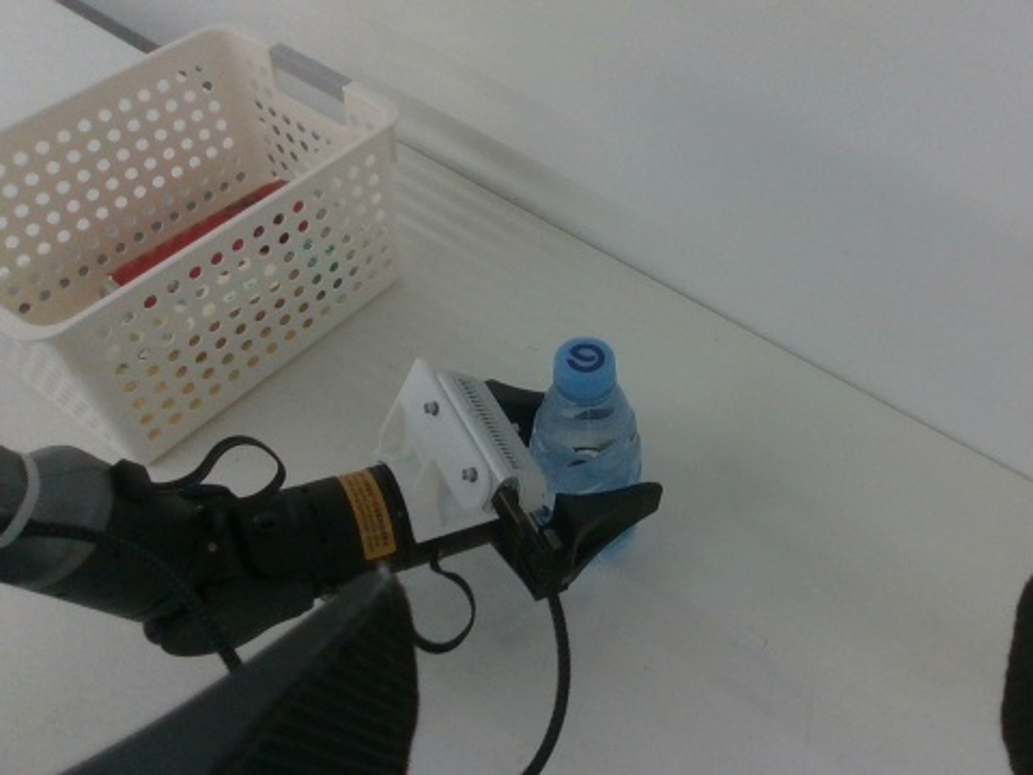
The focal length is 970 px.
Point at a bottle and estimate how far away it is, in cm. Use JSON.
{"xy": [584, 440], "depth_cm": 51.2}
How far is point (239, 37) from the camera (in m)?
0.695
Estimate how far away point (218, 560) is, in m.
0.417
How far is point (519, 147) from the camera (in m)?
0.778
